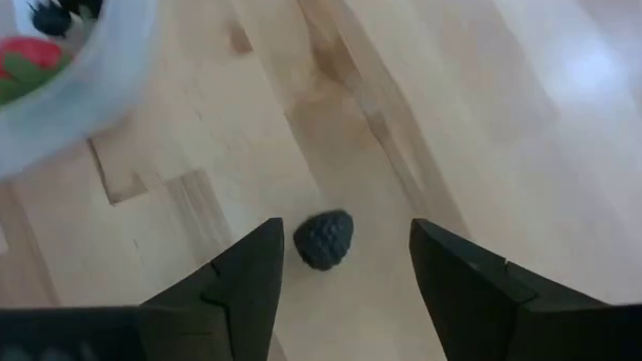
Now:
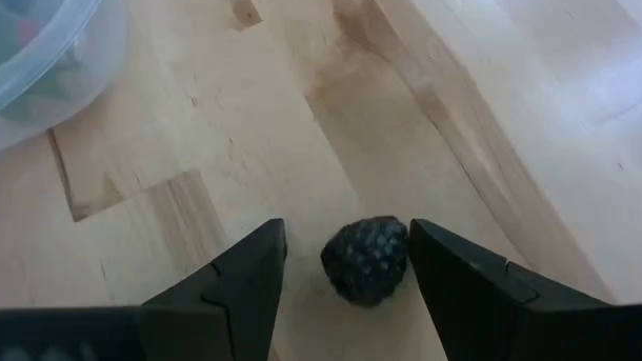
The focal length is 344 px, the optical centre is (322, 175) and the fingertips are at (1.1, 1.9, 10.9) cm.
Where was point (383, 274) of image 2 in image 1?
[334, 250]
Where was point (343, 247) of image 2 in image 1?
[308, 232]
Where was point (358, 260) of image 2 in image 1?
[318, 241]
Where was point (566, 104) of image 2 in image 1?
[475, 132]
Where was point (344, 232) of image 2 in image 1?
[309, 222]
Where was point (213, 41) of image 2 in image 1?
[214, 66]
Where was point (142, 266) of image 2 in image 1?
[164, 241]
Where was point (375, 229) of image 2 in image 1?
[329, 221]
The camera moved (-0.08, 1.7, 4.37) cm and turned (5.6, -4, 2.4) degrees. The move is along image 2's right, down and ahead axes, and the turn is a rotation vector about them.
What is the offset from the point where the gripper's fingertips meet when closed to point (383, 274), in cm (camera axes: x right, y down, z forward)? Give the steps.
In image 1: (334, 250)
Lens distortion: small, but there's too little parallax to triangulate reliably
Estimated depth ~ 9.5 cm
Right of the camera = (x - centre x) * depth / focal length = (383 - 322) * 9.5 / 344 = 1.7 cm
Down from the camera = (y - centre y) * depth / focal length = (274 - 175) * 9.5 / 344 = 2.7 cm
Offset = (right, down, depth) - fingertips = (1.7, 2.7, 9.5) - (1.1, 1.9, 10.9) = (0.6, 0.8, -1.4) cm
Between the fingers? yes
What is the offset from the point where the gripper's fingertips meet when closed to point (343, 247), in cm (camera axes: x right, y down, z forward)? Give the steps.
In image 1: (308, 232)
Lens distortion: small
With the camera's turn undone = (308, 232) rotated by (-5.6, 4, -2.4) degrees = (335, 267)
Shift in y = 267 - 247 = 20 px
Pixels from centre = 267 - 175 = 92 px
Depth = (focal length * move down - pixels from centre * move ahead) / shift = (344 * 1.7 - 92 * 4.37) / 20 = (584.8 - 402.04) / 20 = 182.76 / 20 = 9.1 cm
Right of the camera = (x - centre x) * depth / focal length = (343 - 322) * 9.1 / 344 = 0.6 cm
Down from the camera = (y - centre y) * depth / focal length = (247 - 175) * 9.1 / 344 = 1.9 cm
Offset = (right, down, depth) - fingertips = (0.6, 1.9, 9.1) - (1.1, 1.9, 10.9) = (-0.5, 0.0, -1.8) cm
Between the fingers? yes
